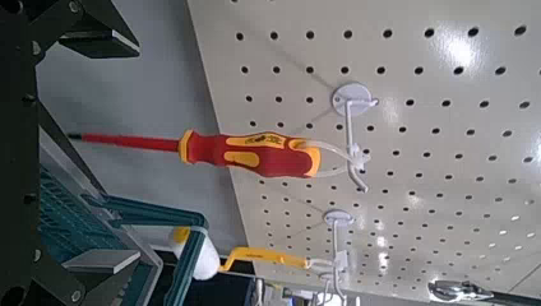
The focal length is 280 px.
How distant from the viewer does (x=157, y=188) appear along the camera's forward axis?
0.44 m

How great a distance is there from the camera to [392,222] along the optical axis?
0.35 meters

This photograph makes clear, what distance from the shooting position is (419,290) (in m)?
0.46

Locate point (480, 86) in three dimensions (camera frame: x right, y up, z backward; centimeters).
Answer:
(16.6, 5.6, -21.9)

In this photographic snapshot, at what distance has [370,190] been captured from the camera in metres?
0.32

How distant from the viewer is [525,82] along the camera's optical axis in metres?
0.21

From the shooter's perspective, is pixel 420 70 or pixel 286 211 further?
pixel 286 211

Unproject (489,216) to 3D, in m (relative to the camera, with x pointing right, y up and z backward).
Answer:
(0.248, -0.069, -0.314)

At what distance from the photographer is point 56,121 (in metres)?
0.38

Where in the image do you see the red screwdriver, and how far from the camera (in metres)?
[236, 153], 0.192 metres

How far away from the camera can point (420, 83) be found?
226mm

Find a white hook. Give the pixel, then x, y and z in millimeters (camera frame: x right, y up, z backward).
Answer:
[347, 128], at (59, 22, -216)

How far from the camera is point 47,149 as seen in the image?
0.731ft

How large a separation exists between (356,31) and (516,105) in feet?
0.48

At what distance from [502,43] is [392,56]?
0.239ft

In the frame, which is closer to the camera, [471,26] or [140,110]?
[471,26]

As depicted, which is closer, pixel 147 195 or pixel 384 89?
pixel 384 89

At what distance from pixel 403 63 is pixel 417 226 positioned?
0.729ft

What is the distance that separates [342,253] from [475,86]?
0.21 metres
